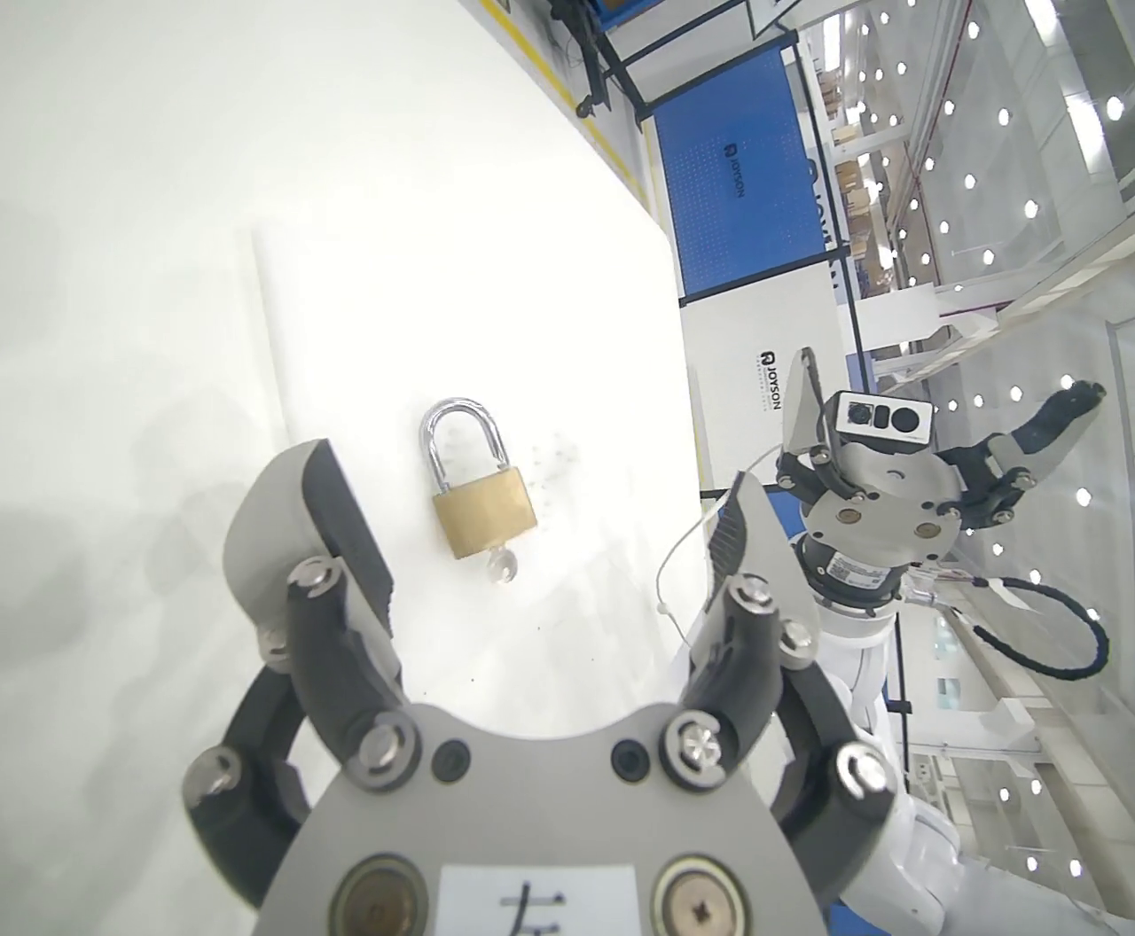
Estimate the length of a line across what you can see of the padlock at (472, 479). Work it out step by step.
Actual size ≈ 8.1 cm
Edge pixels: (441, 401), (500, 547)
Apparent size = √((500 - 441)² + (547 - 401)²) = 157 px
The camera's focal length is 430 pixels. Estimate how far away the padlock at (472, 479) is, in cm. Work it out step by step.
Distance from the camera = focal length × actual size / apparent size = 430 × 8.1 / 157 = 22.2 cm
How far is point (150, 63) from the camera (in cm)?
12.0
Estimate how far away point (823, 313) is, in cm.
291.6
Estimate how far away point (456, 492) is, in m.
0.21
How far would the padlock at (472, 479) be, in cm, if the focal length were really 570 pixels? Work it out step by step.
Distance from the camera = focal length × actual size / apparent size = 570 × 8.1 / 157 = 29.4 cm
